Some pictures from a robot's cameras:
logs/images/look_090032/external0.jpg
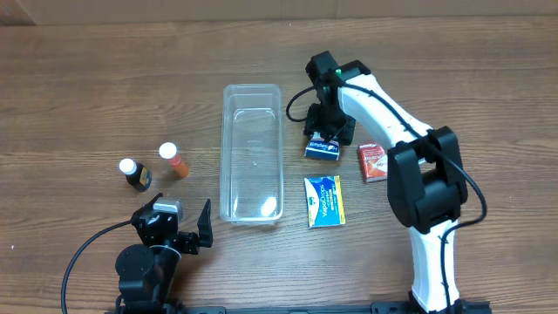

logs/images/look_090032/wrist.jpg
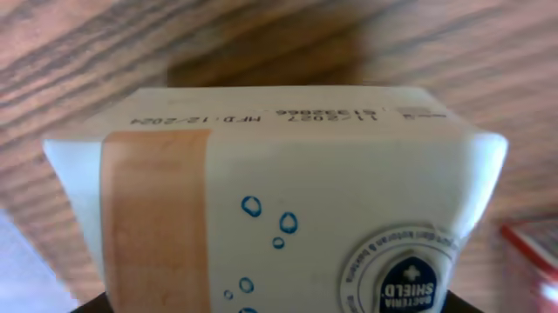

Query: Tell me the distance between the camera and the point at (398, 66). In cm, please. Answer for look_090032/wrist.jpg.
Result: 8.9 centimetres.
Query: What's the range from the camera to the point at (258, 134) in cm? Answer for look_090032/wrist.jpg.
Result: 5.3 centimetres.
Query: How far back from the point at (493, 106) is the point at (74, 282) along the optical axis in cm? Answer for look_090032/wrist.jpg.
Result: 4.8 centimetres.
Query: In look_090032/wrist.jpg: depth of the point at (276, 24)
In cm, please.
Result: 8.5 centimetres.
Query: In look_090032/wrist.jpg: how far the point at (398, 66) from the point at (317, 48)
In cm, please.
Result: 2.6 centimetres.
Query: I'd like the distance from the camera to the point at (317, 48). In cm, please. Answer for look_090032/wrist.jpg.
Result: 8.8 centimetres.
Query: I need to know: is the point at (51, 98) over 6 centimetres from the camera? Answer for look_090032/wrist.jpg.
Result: Yes.
